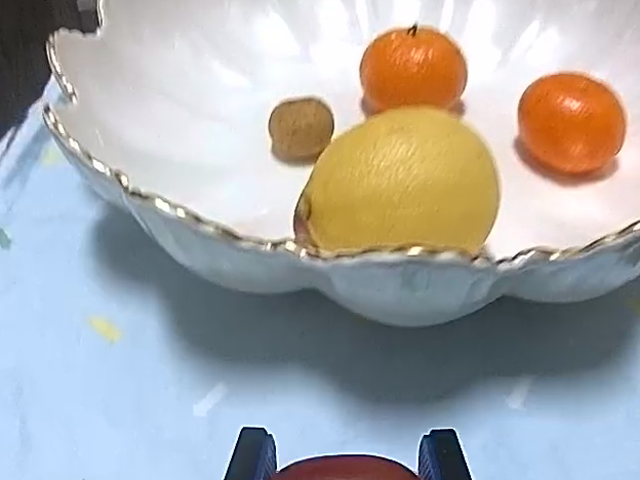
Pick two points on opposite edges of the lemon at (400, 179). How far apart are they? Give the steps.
Actual size ≈ 5.7 cm
Endpoints: (309, 179), (497, 179)
Size in pixels = 497 − 309 = 188 px
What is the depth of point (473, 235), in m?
0.19
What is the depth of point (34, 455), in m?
0.17
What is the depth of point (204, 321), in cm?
20.7
